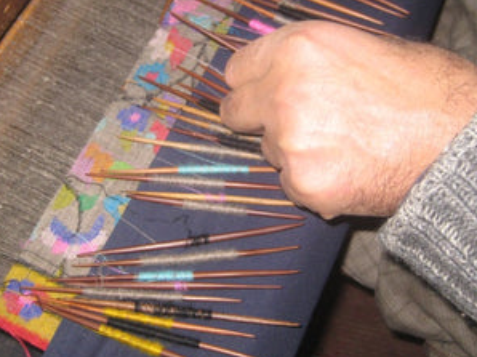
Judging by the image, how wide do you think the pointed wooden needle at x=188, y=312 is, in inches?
0.2 in
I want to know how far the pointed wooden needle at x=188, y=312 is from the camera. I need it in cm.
30.0 cm
